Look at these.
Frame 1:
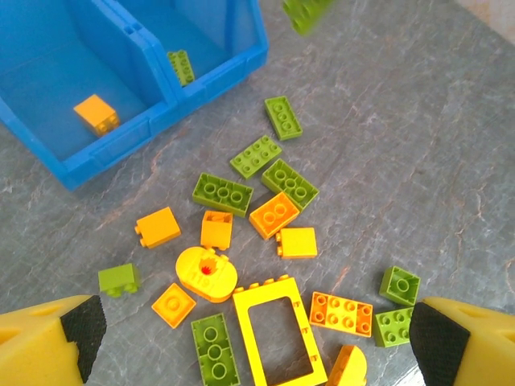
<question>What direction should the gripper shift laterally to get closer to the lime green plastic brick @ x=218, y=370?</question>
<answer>left</answer>
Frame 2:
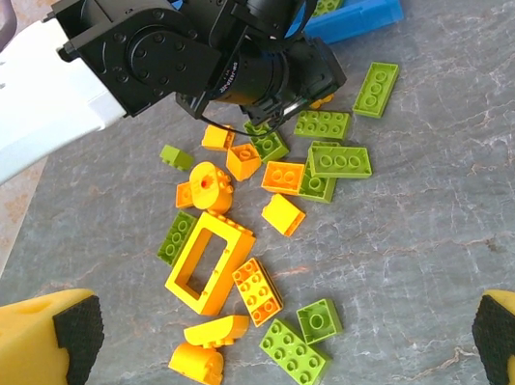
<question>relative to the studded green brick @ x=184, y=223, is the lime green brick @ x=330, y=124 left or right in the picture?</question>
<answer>right</answer>
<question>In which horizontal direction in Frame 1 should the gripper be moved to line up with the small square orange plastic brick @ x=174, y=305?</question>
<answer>left</answer>
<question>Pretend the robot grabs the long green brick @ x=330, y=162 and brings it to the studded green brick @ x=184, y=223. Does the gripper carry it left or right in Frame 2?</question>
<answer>left</answer>
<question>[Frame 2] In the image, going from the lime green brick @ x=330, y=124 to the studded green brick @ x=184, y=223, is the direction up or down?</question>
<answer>down</answer>
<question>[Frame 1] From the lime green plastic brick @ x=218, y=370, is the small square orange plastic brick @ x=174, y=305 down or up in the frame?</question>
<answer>up</answer>
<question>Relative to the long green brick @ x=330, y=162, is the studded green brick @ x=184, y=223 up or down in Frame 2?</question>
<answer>down</answer>
